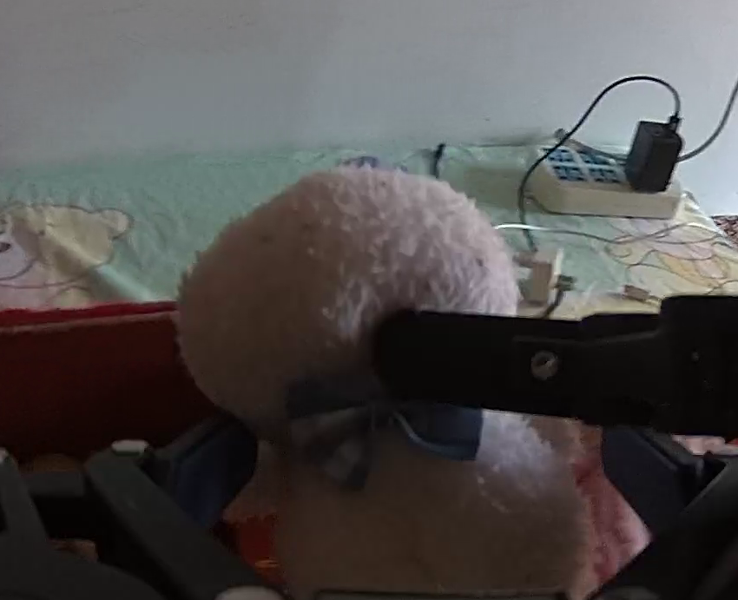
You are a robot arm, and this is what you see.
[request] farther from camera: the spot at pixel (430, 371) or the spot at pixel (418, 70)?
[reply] The spot at pixel (418, 70).
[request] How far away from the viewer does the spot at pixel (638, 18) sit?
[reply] 67.0 centimetres.
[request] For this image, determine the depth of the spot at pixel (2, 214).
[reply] 53.6 centimetres.
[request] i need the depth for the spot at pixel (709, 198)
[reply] 88.7 centimetres.
